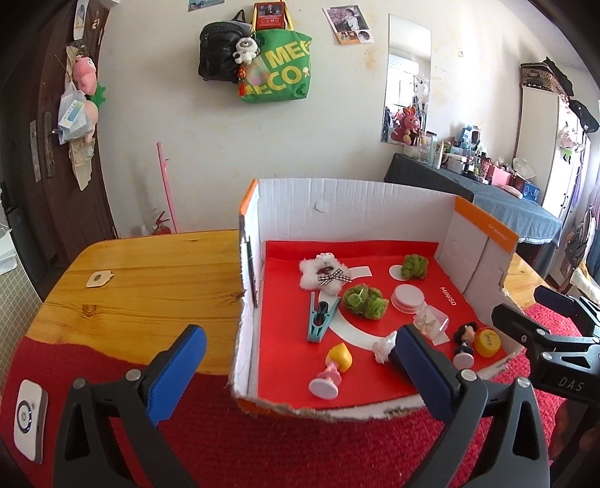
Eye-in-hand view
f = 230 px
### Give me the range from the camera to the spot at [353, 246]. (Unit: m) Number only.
0.286

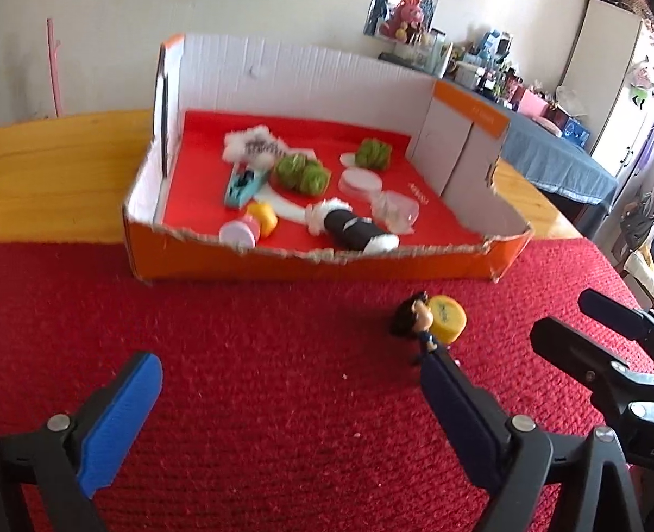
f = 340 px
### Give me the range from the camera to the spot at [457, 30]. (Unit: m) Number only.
1.042

